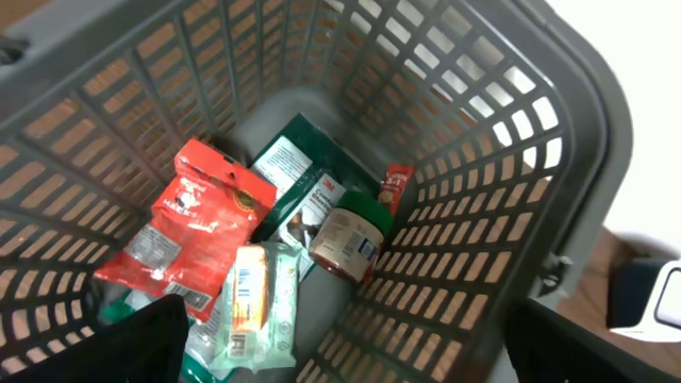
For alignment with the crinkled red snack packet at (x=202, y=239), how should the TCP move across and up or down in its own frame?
left by 13.8 cm, down by 12.0 cm
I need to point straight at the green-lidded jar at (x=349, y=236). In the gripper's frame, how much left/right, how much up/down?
right by 0.7 cm, down by 12.6 cm
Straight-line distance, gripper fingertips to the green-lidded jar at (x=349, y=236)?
26.1 cm
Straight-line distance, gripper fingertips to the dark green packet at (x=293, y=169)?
32.8 cm
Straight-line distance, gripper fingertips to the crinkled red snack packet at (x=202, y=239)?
28.1 cm
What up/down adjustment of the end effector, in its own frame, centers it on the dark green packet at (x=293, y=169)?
down by 8.5 cm
